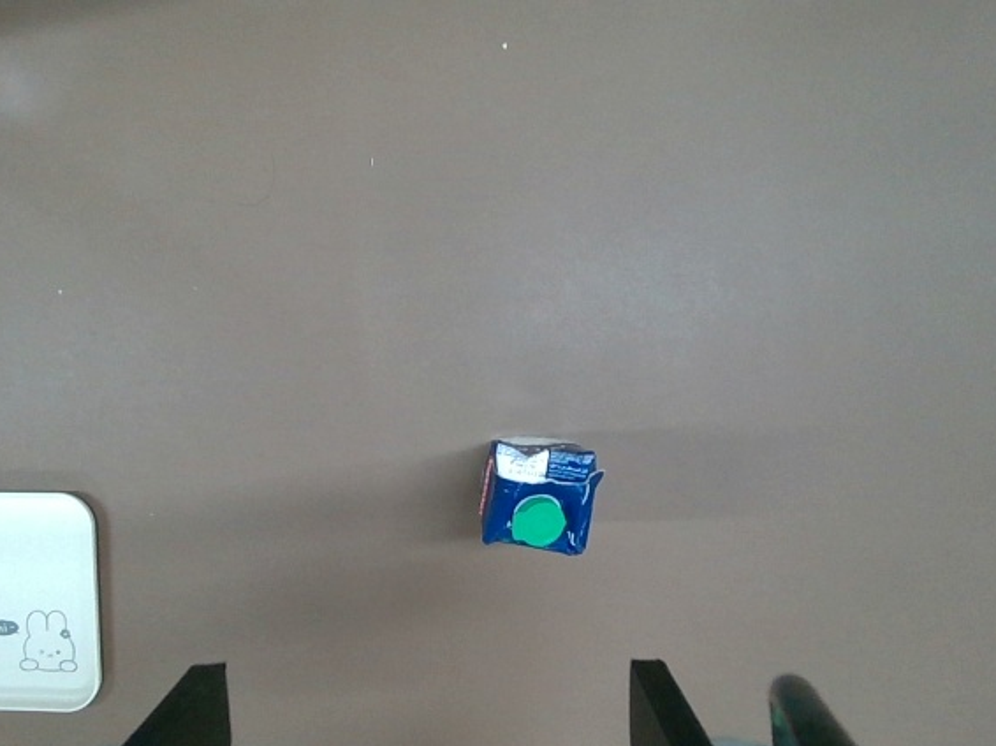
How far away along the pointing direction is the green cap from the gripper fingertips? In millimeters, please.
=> 266
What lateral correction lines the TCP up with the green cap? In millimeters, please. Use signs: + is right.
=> 54
